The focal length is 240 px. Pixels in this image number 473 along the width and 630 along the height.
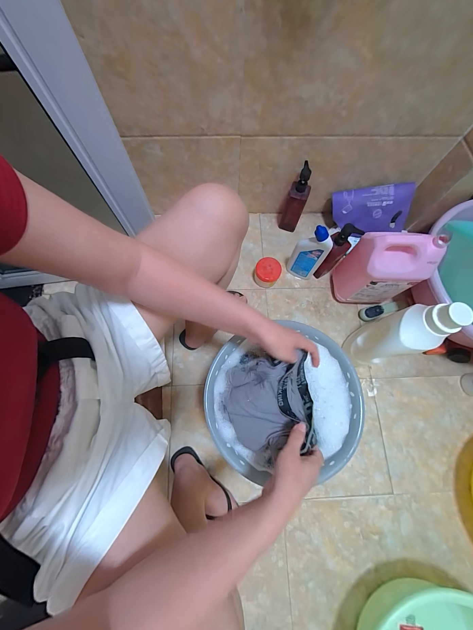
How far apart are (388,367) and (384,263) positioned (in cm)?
30.3

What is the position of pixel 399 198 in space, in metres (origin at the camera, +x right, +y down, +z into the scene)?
(0.418, -0.299, 0.618)

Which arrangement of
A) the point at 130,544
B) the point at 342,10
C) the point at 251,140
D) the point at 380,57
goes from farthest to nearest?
the point at 251,140 > the point at 380,57 > the point at 342,10 > the point at 130,544

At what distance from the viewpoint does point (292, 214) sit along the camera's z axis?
2.188 ft

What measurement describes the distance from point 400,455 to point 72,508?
2.295ft

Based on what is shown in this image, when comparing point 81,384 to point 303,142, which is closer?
point 81,384

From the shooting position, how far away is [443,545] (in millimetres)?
532

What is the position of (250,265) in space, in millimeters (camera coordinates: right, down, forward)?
(44, -149, 726)

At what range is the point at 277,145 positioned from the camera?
52.8cm

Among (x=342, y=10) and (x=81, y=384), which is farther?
(x=342, y=10)

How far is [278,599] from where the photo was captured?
52.5 centimetres

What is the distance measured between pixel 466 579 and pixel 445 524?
0.09 metres

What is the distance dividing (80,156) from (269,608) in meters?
0.92

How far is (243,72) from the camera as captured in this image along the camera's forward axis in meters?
0.38

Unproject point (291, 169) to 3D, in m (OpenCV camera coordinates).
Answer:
(0.137, -0.361, 0.594)

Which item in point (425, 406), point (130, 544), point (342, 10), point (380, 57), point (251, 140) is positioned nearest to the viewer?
point (130, 544)

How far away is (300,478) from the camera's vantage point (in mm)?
305

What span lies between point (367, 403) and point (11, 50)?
0.86 meters

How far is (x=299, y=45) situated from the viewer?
348 mm

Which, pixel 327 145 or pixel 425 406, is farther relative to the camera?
pixel 425 406

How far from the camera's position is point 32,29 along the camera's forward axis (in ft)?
0.70

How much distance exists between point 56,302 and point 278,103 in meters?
0.51

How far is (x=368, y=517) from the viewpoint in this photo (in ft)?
1.84
